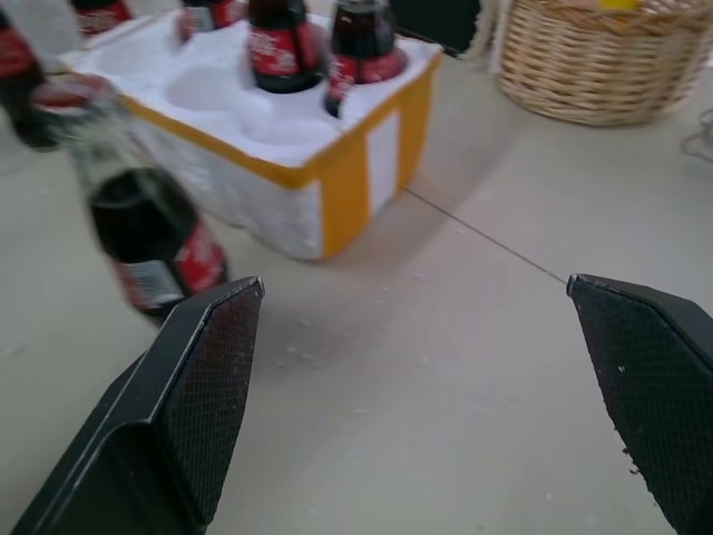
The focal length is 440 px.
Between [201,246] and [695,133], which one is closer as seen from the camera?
[201,246]

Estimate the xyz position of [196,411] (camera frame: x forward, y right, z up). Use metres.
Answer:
(0.065, -0.023, -0.021)

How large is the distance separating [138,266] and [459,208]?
255 mm

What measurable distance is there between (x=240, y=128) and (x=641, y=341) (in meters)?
0.24

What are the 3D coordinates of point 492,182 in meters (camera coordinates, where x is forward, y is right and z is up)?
(0.384, 0.125, 0.075)

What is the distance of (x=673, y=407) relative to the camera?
6.7 centimetres

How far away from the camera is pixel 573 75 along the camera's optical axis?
40.0 cm

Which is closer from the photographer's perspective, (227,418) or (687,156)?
(227,418)

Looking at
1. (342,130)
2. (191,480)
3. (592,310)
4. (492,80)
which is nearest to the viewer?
(191,480)

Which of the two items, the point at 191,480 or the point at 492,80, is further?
the point at 492,80

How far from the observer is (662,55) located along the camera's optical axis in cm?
37.4

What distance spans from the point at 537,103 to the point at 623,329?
416mm

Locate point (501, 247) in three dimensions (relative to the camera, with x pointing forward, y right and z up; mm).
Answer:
(338, 116, 15)

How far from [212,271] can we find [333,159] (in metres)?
0.10

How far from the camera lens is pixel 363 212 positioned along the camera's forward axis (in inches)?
12.86

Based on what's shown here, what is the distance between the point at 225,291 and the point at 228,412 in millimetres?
23

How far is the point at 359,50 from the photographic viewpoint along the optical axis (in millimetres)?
284

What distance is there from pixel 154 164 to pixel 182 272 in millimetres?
51

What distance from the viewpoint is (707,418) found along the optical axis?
6.0cm

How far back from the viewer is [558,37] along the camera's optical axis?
0.39 m

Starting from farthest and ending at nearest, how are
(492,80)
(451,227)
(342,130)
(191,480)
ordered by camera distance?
(492,80) > (451,227) > (342,130) > (191,480)

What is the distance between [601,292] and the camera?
0.09m

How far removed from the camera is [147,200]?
0.19 m
